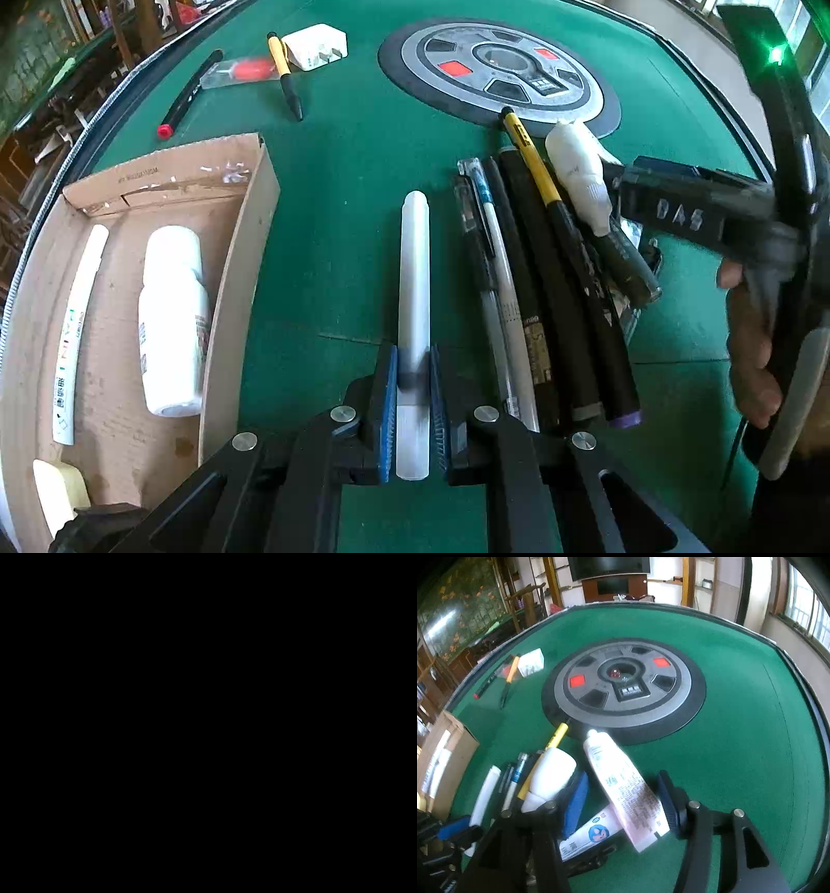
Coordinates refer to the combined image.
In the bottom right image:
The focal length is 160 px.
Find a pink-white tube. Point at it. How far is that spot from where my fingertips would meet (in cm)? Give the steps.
Where the fingertips would meet: at (623, 776), depth ≈ 12.9 cm
Pink-white tube: at (624, 784), depth ≈ 11.1 cm
Ahead = object depth - fingertip depth = 11.1 - 12.9 = -1.8 cm
Right of the fingertips ≈ 0.0 cm
Down from the fingertips ≈ 0.1 cm
Distance = √(ahead² + right² + down²) = √((-1.8)² + 0.0² + 0.1²) = 1.8 cm
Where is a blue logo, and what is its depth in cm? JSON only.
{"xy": [595, 833], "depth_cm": 9.8}
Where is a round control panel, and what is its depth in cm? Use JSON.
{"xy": [624, 686], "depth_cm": 18.9}
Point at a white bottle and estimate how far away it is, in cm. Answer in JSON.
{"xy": [551, 774], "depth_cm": 10.0}
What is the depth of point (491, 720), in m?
0.185
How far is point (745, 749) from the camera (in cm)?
13.0
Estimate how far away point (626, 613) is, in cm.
38.7
